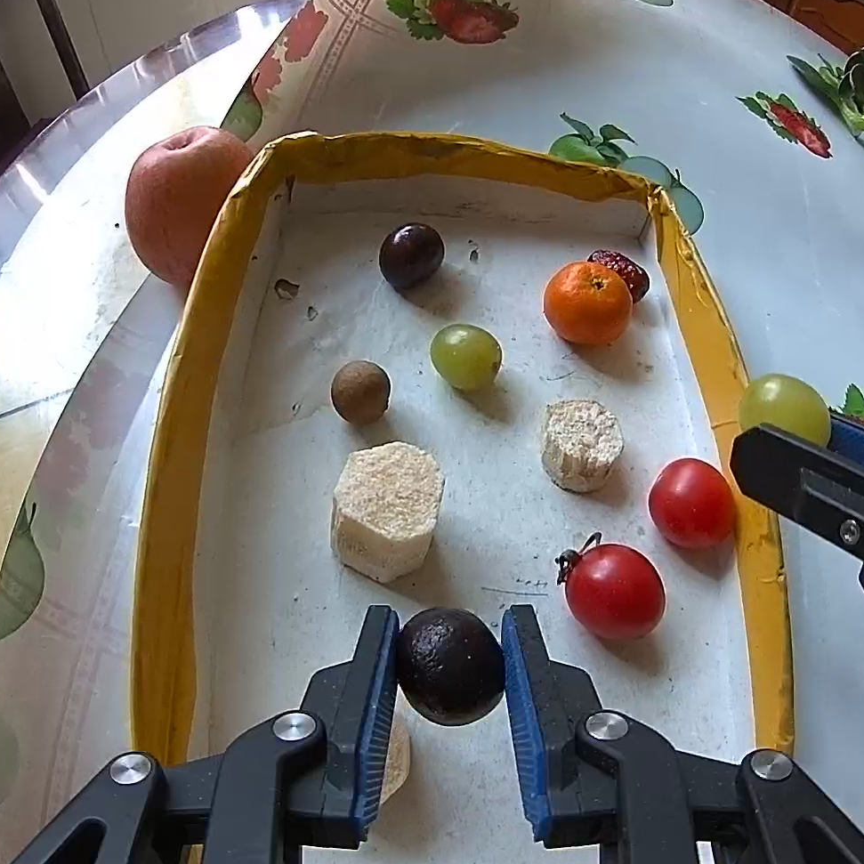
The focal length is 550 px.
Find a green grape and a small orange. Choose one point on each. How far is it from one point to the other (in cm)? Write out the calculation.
Green grape: pixel (463, 352), depth: about 19.4 cm
Small orange: pixel (586, 300), depth: about 19.8 cm
Gap in the image plane: about 5.3 cm
Depth gap = 19.8 - 19.4 = 0.4 cm
Distance = sqrt(gap in the image plane^2 + depth gap^2) = sqrt(5.3^2 + 0.4^2) = 5.3 cm
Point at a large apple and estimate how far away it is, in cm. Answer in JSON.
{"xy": [181, 180], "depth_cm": 17.9}
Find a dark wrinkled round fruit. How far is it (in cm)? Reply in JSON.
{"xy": [448, 653], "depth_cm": 11.0}
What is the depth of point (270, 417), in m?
0.197
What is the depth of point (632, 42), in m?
0.280
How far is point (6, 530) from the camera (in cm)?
20.7
